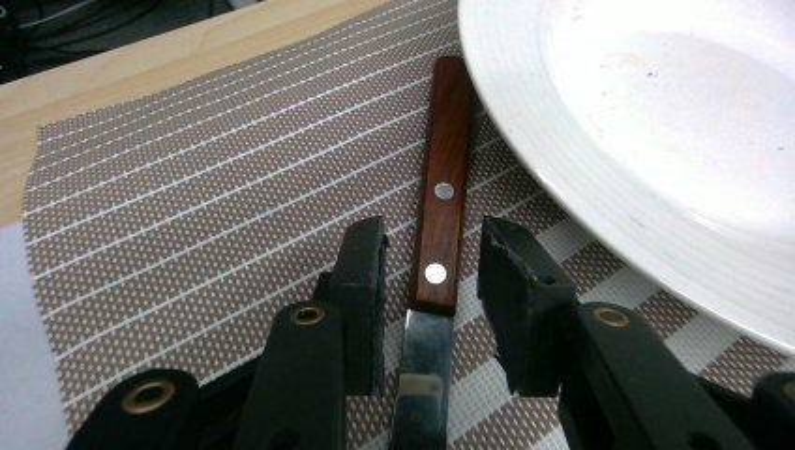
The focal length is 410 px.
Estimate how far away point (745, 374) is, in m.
0.113
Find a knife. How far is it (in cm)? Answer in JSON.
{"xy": [422, 375], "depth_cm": 10.4}
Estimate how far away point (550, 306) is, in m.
0.071
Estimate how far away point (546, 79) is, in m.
0.122
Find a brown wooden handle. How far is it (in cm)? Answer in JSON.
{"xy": [443, 194], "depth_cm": 10.9}
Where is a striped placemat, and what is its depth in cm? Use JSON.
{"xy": [203, 184], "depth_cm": 13.3}
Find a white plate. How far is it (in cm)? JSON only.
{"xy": [636, 89], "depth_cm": 15.1}
